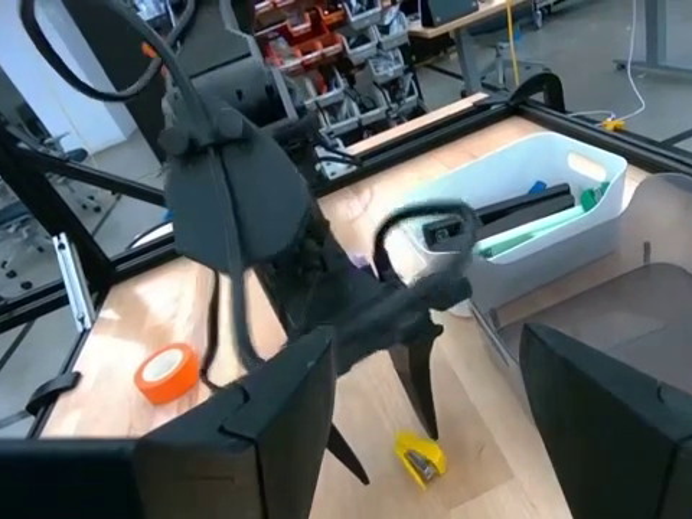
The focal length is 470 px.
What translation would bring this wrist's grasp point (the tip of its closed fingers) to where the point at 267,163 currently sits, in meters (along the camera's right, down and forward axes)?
(-0.054, -0.062, 0.105)

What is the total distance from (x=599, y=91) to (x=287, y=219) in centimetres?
328.6

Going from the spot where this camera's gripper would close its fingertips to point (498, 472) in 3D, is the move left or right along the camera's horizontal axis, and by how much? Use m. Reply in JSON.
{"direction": "right", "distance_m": 0.078}

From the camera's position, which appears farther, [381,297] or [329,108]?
[329,108]

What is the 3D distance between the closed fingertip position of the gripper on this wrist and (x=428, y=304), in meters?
0.181

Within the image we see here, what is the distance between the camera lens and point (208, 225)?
21.1cm

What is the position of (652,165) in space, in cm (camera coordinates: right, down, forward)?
(33.7, -10.4, 48.6)

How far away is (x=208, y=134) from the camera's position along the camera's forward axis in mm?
212

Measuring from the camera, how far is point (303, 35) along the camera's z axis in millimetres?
2270

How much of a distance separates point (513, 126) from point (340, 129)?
1.652 metres

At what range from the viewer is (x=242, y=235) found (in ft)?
0.690

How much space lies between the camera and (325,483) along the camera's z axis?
33.3cm

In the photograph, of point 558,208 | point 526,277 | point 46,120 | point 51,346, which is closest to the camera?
point 526,277

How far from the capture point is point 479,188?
48.6 cm

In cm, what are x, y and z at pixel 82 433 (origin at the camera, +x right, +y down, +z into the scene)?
(-26.4, 17.5, 48.9)

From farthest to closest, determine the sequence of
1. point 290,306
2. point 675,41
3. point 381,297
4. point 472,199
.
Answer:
point 675,41 → point 472,199 → point 290,306 → point 381,297

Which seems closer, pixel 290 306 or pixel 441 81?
pixel 290 306

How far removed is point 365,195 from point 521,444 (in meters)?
0.478

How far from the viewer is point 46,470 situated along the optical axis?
37 millimetres

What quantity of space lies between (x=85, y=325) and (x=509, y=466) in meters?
0.612

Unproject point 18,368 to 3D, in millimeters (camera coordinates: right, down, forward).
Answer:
(-1748, 583, 2625)

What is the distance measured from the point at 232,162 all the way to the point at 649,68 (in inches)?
134.73

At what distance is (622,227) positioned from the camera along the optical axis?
373 mm

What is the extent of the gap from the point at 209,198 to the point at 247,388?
153mm

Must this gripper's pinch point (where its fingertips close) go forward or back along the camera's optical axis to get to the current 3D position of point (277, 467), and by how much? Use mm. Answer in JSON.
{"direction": "back", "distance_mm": 42}

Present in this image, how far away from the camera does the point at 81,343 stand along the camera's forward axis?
0.653 metres

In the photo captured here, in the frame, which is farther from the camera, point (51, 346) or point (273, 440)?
point (51, 346)
